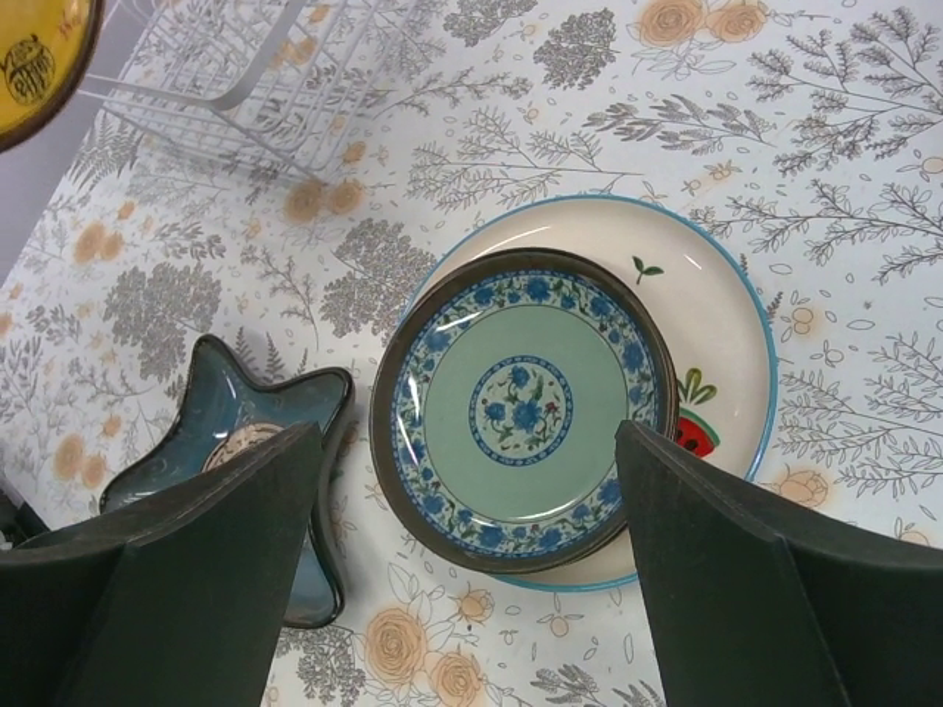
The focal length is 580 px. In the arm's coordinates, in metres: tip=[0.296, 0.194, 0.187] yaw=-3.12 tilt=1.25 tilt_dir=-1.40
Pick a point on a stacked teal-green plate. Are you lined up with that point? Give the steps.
Stacked teal-green plate: pixel (519, 405)
Spot straight below the gripper: (587, 488)
Offset right in the image ≈ -0.031 m
Offset up in the image ≈ 0.042 m
Image right, in the arm's axes = (cos(yaw), sin(yaw)) = (cos(-3.12), sin(-3.12)) = (-1.000, -0.022)
Image up, in the arm's axes = (-sin(yaw), cos(yaw)) = (0.022, -1.000)
Move = offset right · image right + offset up · image up = -0.031 · (-1.000, -0.022) + 0.042 · (0.022, -1.000) = (0.032, -0.041) m
Target = tip + move = (0.296, 0.194) + (0.032, -0.041) = (0.328, 0.153) m
Length of the move = √(0.032² + (-0.041)²) = 0.052 m
Lined up (within 0.02 m)? 0.052 ≥ 0.02, so no
